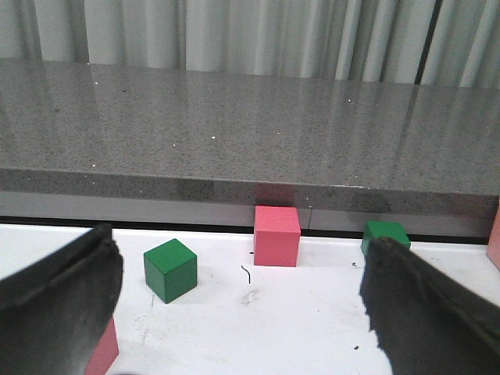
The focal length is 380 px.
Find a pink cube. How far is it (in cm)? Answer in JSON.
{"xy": [276, 230], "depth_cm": 50.8}
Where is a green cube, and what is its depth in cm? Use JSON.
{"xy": [170, 265], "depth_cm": 45.4}
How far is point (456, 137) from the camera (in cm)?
75.9
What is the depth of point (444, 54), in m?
1.11
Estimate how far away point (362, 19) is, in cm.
108.1
